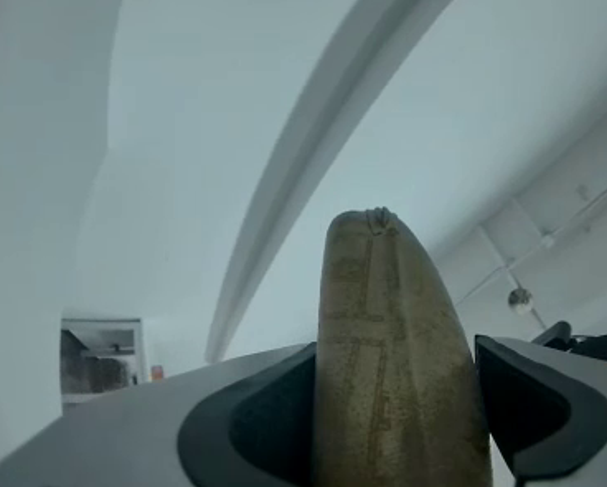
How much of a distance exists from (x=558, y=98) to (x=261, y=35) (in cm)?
137.1

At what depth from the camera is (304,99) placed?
2.637 feet

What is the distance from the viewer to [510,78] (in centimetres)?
60.2

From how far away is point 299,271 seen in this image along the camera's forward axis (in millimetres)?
1573

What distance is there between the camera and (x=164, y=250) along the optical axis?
1.362 meters

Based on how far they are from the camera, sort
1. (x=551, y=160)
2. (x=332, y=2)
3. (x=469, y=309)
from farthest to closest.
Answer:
1. (x=469, y=309)
2. (x=551, y=160)
3. (x=332, y=2)

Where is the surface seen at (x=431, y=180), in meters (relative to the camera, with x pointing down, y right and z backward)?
(-0.312, 0.618, -1.091)

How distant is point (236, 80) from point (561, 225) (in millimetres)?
2168

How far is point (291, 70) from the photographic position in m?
0.707

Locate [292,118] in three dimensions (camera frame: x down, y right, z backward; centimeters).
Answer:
(-44.5, -5.8, -86.0)

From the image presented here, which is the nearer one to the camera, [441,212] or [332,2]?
[332,2]

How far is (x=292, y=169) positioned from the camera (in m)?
1.069

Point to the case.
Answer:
(395, 456)

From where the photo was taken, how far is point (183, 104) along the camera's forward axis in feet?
2.467

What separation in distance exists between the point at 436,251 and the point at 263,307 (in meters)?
1.521

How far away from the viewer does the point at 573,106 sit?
70.7cm

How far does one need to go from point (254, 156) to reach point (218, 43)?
1.414 feet
